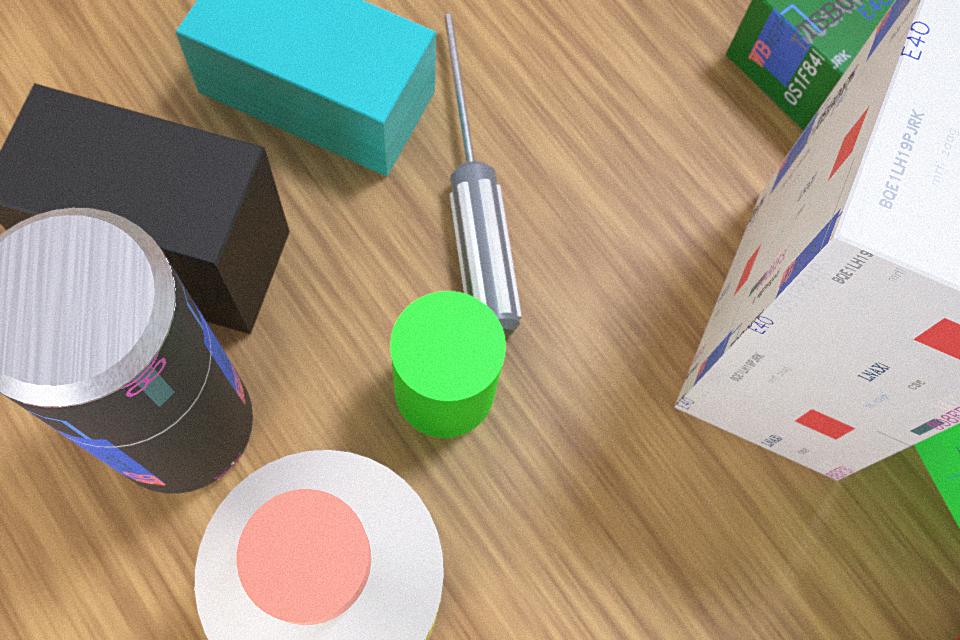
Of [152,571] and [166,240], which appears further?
[152,571]

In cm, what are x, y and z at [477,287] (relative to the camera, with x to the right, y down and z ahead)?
(-0.1, -1.2, 38.2)

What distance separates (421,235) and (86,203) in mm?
130

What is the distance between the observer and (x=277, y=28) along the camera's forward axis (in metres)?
0.386

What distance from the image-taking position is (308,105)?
38.9cm

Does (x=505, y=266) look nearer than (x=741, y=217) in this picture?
Yes

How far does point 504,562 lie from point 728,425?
0.098 m

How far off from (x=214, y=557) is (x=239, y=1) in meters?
0.223

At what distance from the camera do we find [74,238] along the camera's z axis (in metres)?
0.257

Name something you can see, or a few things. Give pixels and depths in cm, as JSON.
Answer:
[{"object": "bottle", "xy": [320, 555], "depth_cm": 23.3}, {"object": "can", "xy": [117, 351], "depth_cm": 24.8}]

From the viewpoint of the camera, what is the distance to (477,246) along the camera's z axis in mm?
388

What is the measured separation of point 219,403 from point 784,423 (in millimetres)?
191

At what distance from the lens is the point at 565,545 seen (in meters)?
0.371

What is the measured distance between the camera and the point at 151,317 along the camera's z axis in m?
0.252

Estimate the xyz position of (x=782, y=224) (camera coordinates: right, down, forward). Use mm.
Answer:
(96, -30, 325)

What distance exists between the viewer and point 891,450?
335 millimetres

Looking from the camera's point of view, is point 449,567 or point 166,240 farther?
point 449,567

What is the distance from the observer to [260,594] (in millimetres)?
230
